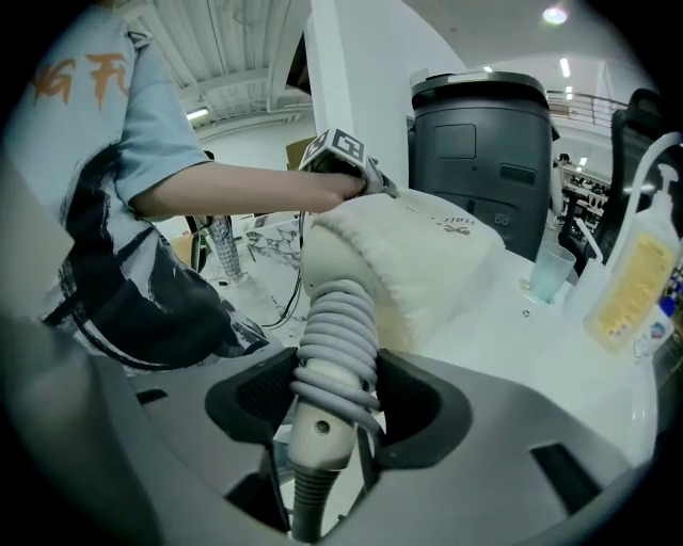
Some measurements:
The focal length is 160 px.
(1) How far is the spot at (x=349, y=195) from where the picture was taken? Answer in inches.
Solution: 9.0 inches
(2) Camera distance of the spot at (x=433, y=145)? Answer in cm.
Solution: 47.0 centimetres
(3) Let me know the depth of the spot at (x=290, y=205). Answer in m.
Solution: 0.200 metres
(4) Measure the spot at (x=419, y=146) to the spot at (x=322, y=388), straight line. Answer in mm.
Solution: 808 millimetres
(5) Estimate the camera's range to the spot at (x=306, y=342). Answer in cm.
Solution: 9.8 centimetres
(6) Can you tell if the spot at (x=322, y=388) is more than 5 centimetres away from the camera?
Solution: Yes
